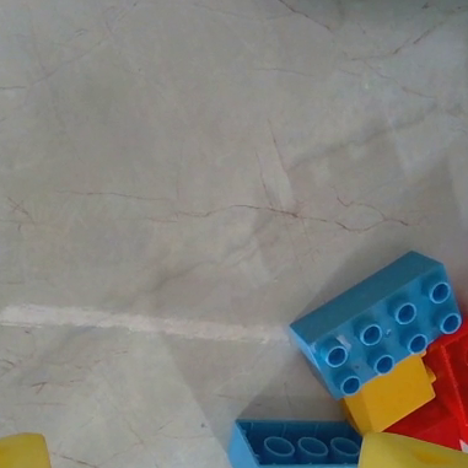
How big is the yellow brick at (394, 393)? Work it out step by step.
Real size ≈ 4.0 cm
Opposite edges: (350, 421), (428, 373)
Size in the image = √((428 − 350)² + (421 − 373)²) = 92 px
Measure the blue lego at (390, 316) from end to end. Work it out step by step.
Real size ≈ 6.2 cm
Opposite edges: (313, 364), (447, 282)
Size in the image = √((447 − 313)² + (364 − 282)²) = 157 px
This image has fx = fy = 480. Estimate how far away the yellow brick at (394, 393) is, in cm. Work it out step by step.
Depth = focal length × real size / size in the image = 480 × 4.0 / 92 = 20.9 cm
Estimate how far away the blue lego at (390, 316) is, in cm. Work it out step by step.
Depth = focal length × real size / size in the image = 480 × 6.2 / 157 = 19.0 cm
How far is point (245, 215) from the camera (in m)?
0.185
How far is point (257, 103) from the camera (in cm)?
17.3
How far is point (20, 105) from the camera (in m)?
0.156
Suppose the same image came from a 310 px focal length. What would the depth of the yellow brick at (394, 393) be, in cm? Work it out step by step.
Depth = focal length × real size / size in the image = 310 × 4.0 / 92 = 13.5 cm
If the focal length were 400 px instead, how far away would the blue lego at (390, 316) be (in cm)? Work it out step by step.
Depth = focal length × real size / size in the image = 400 × 6.2 / 157 = 15.8 cm
